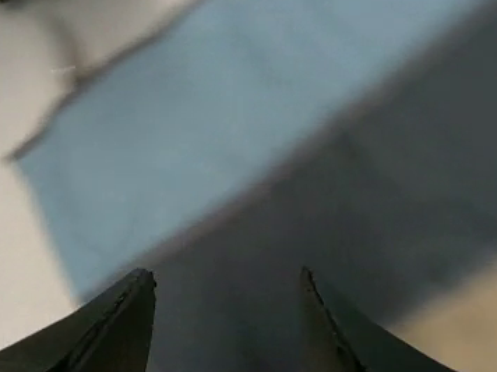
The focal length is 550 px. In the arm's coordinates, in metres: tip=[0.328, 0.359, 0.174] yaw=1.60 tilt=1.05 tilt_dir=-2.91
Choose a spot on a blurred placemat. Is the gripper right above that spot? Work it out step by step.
Blurred placemat: at (332, 88)
Where the gripper would land: (330, 286)
Error right in the picture: about 0.003 m
Error up in the picture: about 0.108 m
Picture right, in the arm's axes = (cos(yaw), sin(yaw)) = (cos(1.60), sin(1.60)) = (-0.029, 1.000)
Picture up, in the arm's axes = (-sin(yaw), cos(yaw)) = (-1.000, -0.029)
Move = error right * picture right + error up * picture up = 0.003 * (-0.029, 1.000) + 0.108 * (-1.000, -0.029) = (-0.108, 0.000) m
Target = tip + move = (0.328, 0.359) + (-0.108, 0.000) = (0.220, 0.359) m
Distance to move = sqrt((-0.108)^2 + 0.000^2) = 0.108 m
Lined up (within 0.02 m)? 0.108 >= 0.02, so no
